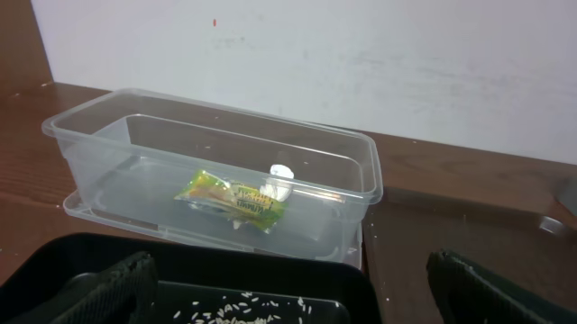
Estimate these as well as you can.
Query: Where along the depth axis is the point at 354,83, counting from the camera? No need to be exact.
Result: 56 centimeters.
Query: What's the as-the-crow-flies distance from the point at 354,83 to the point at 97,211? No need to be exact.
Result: 46 centimeters.
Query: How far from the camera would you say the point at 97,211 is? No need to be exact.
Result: 32 centimeters.
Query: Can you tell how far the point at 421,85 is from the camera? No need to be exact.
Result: 55 centimeters.
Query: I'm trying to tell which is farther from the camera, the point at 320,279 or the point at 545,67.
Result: The point at 545,67.
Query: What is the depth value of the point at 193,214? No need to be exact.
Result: 30 centimeters.
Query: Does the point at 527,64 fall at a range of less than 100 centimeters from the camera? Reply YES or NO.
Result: YES.
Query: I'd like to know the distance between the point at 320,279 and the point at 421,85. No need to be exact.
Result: 44 centimeters.
